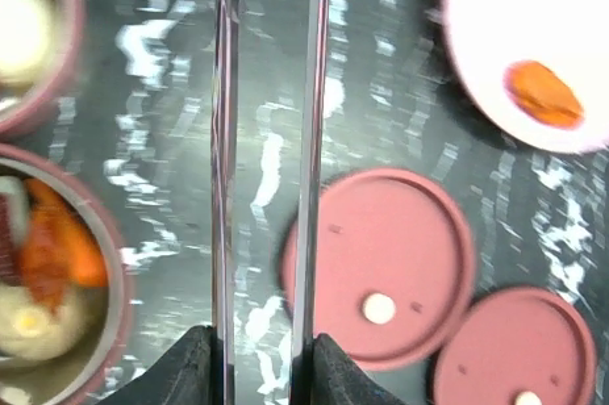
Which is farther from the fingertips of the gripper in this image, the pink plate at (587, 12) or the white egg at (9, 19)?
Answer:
the pink plate
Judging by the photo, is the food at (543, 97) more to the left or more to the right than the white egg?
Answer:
right
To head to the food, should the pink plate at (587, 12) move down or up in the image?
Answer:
down
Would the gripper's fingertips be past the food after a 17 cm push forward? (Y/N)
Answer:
N
